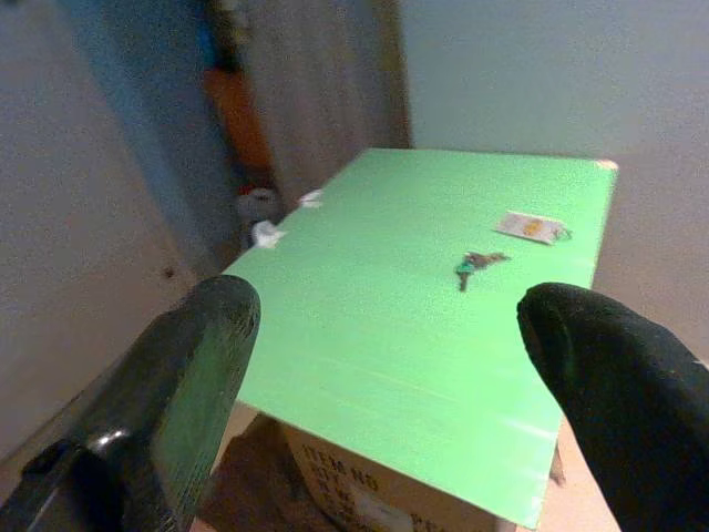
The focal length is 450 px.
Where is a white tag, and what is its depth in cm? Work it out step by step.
Position in the image: (525, 226)
Edges: (502, 220), (561, 234)
Size in pixels = sqrt((561 - 502)^2 + (234 - 220)^2) = 61 px
Actual size ≈ 7.3 cm
Distance from the camera = focal length * actual size / size in pixels = 450 * 7.3 / 61 = 53.9 cm
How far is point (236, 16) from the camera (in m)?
0.915
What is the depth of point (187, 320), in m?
0.075
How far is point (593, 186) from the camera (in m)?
0.600
